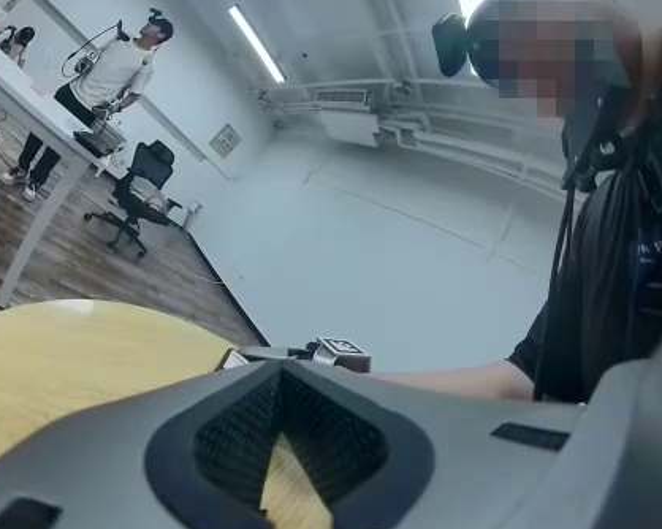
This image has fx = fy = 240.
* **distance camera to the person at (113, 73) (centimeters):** 97
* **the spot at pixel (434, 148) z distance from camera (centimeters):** 251
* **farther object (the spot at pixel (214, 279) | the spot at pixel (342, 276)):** spot at pixel (214, 279)
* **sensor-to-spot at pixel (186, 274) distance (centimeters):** 274
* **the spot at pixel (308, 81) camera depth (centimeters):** 347
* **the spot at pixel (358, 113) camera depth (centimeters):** 288
